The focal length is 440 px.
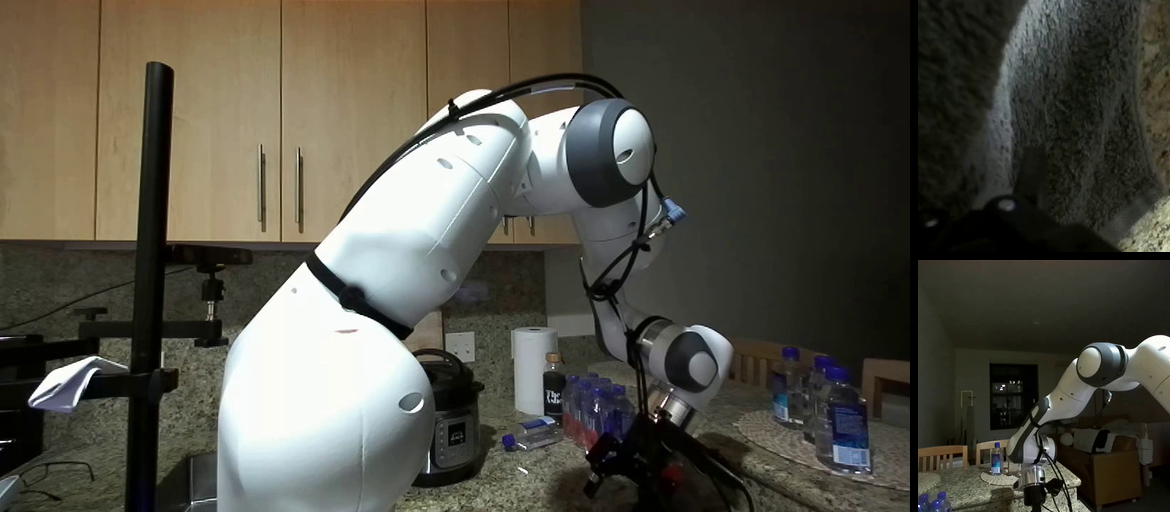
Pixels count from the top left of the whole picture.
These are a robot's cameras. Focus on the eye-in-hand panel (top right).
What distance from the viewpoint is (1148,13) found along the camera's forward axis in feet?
0.82

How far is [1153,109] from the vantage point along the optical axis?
0.28 meters

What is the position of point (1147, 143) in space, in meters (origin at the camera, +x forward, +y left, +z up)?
(0.283, -0.068, -0.011)

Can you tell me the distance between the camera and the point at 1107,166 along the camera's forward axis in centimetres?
26.7

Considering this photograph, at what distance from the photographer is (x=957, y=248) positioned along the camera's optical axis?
0.11 meters

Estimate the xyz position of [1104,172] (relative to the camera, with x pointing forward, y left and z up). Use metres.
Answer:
(0.267, -0.037, -0.028)

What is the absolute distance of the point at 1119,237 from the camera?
0.969 feet

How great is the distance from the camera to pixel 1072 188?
0.801ft

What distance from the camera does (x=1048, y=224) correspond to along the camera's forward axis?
0.347ft

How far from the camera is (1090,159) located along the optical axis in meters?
0.25

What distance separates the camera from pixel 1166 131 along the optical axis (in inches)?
11.44
